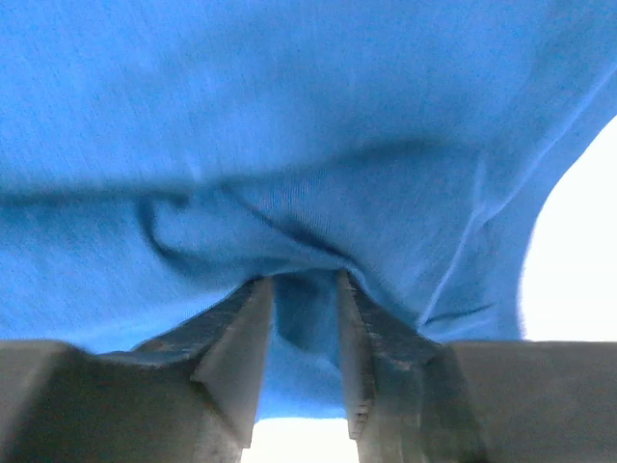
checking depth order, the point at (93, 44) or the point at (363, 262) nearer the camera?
point at (93, 44)

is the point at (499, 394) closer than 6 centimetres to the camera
yes

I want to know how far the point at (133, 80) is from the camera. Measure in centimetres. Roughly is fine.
10

